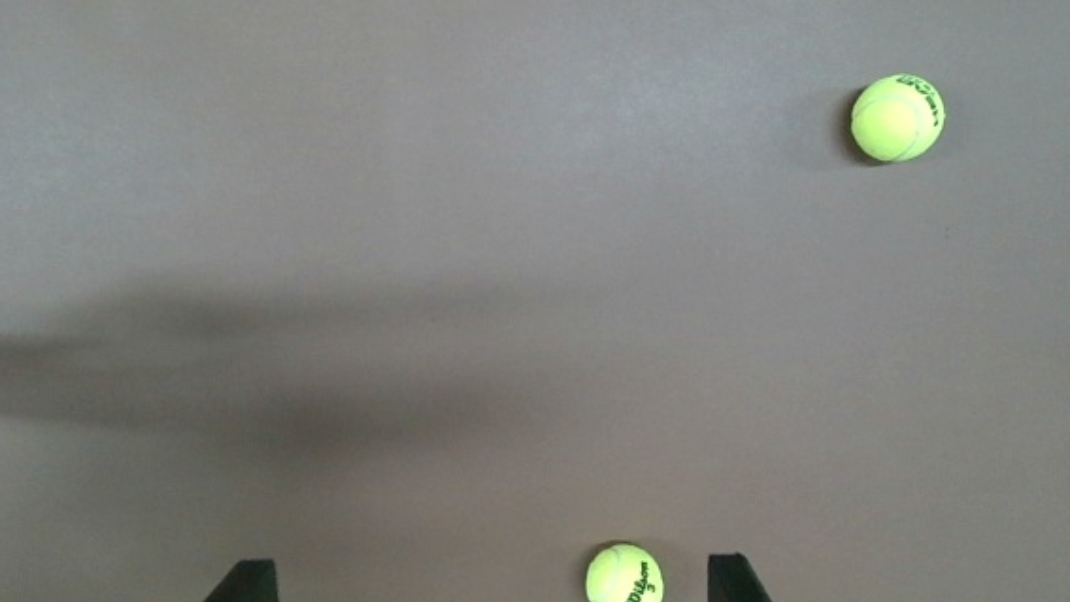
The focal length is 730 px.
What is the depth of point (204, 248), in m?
0.634
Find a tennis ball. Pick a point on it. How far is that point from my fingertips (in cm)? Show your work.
Where the fingertips would meet: at (494, 567), depth ≈ 16.4 cm
Tennis ball: at (897, 110), depth ≈ 54.9 cm
Forward = object depth - fingertip depth = 54.9 - 16.4 = 38.5 cm
Right of the fingertips ≈ 27.9 cm
Down from the fingertips ≈ -20.4 cm
Total distance = sqrt(forward^2 + right^2 + down^2) = sqrt(38.5^2 + 27.9^2 + (-20.4)^2) = 51.7 cm
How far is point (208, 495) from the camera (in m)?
0.672
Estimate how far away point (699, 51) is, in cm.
59.8
